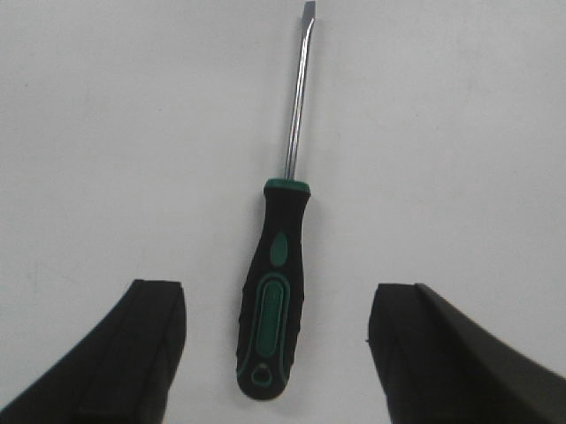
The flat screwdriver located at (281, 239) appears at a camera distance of twenty-two centimetres.
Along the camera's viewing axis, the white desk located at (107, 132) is twenty-six centimetres out.
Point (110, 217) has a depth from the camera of twenty-five centimetres.
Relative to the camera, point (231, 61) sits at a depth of twenty-six centimetres.
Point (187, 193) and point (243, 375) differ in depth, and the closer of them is point (243, 375).
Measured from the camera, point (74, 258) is twenty-five centimetres away.
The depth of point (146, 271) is twenty-five centimetres.
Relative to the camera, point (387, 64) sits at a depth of twenty-six centimetres.
